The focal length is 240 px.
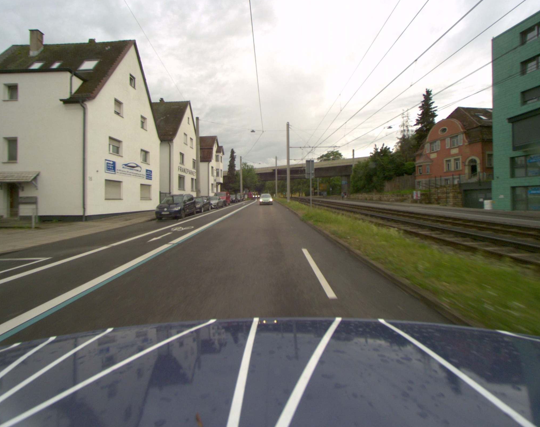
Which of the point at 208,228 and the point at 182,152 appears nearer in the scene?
the point at 208,228

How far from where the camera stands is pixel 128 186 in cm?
1801

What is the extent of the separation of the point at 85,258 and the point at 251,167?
56914mm

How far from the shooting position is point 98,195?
1478 cm

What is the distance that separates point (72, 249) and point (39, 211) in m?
9.23

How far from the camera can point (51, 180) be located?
1378 centimetres

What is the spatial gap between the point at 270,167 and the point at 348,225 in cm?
7070

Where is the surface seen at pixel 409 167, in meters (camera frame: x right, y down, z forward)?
(24.39, -8.13, 43.81)

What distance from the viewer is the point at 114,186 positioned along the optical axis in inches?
647

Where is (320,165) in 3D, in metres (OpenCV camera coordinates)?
(13.99, -13.80, 69.80)

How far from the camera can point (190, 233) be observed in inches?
418

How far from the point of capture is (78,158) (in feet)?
44.9

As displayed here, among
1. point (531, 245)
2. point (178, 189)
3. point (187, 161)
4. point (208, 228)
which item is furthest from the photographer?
point (187, 161)

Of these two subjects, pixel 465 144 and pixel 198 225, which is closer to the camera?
pixel 198 225

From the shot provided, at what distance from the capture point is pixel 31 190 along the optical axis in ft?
45.3

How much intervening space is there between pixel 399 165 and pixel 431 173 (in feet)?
15.4

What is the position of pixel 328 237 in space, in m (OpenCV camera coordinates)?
(2.00, 0.80, 8.70)

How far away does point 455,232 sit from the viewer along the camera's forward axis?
9912mm

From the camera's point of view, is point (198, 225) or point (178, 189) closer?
point (198, 225)

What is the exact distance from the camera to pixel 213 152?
142 ft

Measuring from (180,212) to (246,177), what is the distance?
49012 millimetres

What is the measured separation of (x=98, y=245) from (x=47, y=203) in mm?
9021

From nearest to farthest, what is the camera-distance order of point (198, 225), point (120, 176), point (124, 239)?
1. point (124, 239)
2. point (198, 225)
3. point (120, 176)
